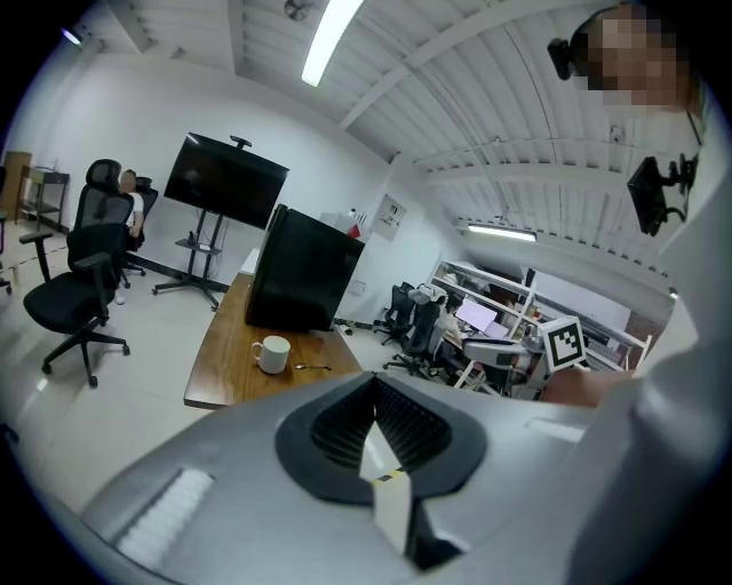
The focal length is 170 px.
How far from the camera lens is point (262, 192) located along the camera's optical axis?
1.459 m

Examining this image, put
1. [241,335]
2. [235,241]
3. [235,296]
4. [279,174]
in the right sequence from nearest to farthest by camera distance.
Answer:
1. [241,335]
2. [235,296]
3. [279,174]
4. [235,241]

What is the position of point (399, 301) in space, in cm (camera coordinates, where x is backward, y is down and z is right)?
(-275.1, 16.9, 51.4)

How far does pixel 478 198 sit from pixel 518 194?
0.730m

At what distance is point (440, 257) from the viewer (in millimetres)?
3618

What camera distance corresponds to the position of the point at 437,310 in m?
1.753

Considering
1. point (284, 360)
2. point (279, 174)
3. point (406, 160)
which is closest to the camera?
point (284, 360)

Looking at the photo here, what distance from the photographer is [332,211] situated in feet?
7.243

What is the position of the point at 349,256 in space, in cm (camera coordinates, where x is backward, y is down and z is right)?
(-72.5, -14.6, -7.9)

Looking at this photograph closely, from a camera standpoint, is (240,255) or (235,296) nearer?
(235,296)

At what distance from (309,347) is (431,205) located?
331.9 cm

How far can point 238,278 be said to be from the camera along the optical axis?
93.1cm

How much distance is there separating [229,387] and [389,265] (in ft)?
8.667

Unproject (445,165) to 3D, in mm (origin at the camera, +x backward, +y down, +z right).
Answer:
(-2090, -1856, 1143)

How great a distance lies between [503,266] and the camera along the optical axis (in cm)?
390.2

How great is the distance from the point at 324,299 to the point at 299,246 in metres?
0.256

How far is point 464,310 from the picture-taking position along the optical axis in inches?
99.97

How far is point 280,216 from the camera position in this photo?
535mm

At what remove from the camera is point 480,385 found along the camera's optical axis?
230.0 centimetres

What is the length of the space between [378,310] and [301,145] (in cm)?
272.6

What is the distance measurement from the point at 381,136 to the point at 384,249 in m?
1.719

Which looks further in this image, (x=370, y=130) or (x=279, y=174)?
(x=370, y=130)

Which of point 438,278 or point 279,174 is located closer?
point 279,174
